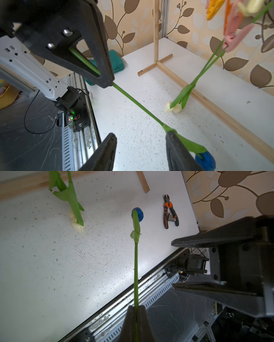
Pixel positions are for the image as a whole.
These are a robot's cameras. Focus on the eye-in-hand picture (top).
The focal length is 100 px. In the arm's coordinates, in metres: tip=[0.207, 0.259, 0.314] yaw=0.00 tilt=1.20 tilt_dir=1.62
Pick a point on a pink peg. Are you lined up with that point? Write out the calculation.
Pink peg: at (232, 38)
Where the gripper would land if lowered straight down: (150, 165)
Gap right in the image ≈ 0.165 m
Gap up in the image ≈ 0.143 m
Image right, in the arm's axes = (cos(yaw), sin(yaw)) = (cos(0.00), sin(0.00)) = (1.000, 0.000)
Image up, in the arm's axes = (-sin(yaw), cos(yaw)) = (0.000, 1.000)
Move = gap right · image right + gap up · image up = 0.165 · (1.000, 0.000) + 0.143 · (0.000, 1.000) = (0.165, 0.143) m
Goal = tip + move = (0.207, 0.259) + (0.165, 0.143) = (0.372, 0.402) m
Length of the move = √(0.165² + 0.143²) = 0.218 m
Lined up (within 0.02 m)? 0.218 ≥ 0.02, so no
